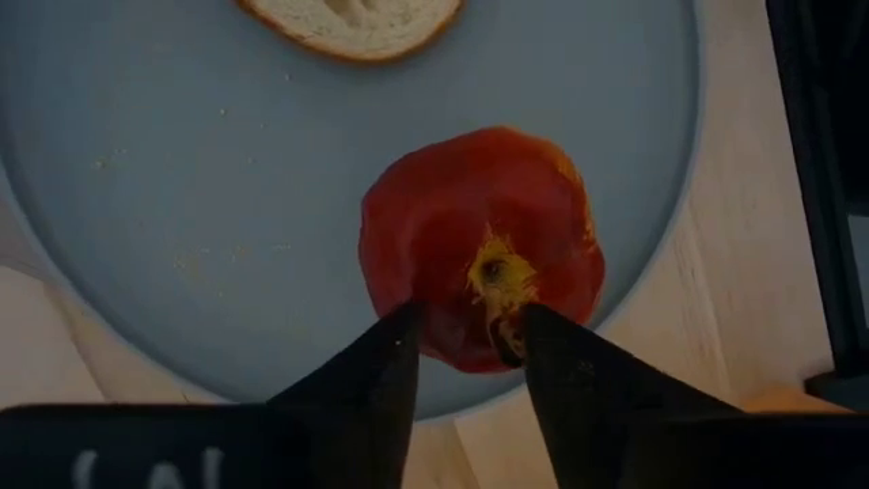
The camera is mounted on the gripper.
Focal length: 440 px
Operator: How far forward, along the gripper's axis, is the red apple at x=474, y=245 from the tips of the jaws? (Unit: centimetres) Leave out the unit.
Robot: 0.7
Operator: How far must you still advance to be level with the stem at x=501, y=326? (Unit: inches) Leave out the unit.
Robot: 0.2
